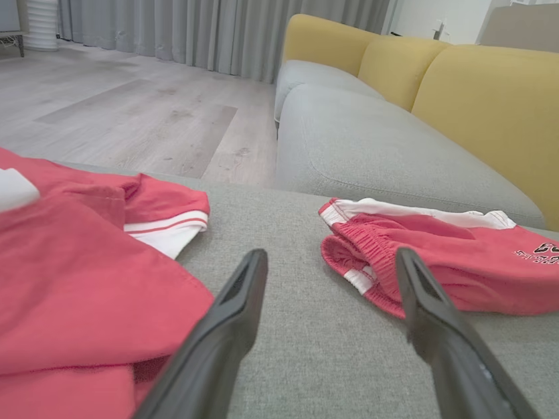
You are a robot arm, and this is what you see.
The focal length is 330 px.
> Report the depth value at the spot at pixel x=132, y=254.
~0.20 m
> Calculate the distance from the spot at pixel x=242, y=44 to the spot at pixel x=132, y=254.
~3.54 m
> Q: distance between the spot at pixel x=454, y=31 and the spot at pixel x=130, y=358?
~2.30 m
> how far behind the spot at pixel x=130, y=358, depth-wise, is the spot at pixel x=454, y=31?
~1.69 m
